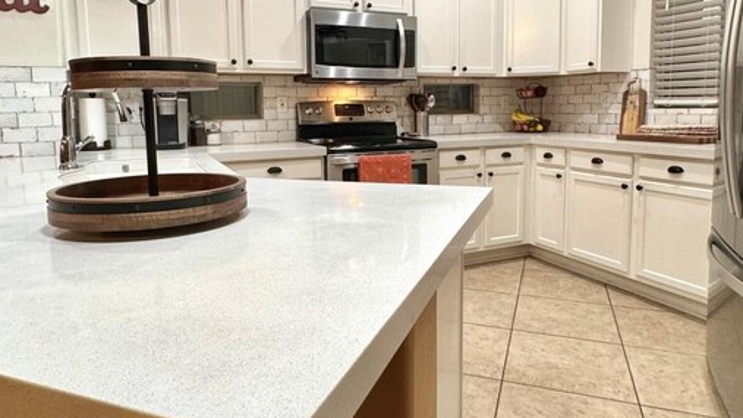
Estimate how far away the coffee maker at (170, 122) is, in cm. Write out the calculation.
Endpoints: (170, 94), (172, 150)
True size ≈ 32.8 cm
Size in pixels = √((172 − 170)² + (150 − 94)²) = 56 px
Focal length ≈ 530 px
Distance from the camera = focal length × true size ÷ size in pixels = 530 × 32.8 ÷ 56 = 310.4 cm
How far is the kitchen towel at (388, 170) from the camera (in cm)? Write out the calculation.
Endpoints: (357, 169), (412, 169)
True size ≈ 34.8 cm
Size in pixels = 412 − 357 = 55 px
Distance from the camera = focal length × true size ÷ size in pixels = 530 × 34.8 ÷ 55 = 335.3 cm
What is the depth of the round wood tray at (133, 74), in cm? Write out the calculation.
Endpoints: (67, 74), (218, 74)
True size ≈ 23.8 cm
Size in pixels = 218 − 67 = 151 px
Distance from the camera = focal length × true size ÷ size in pixels = 530 × 23.8 ÷ 151 = 83.5 cm
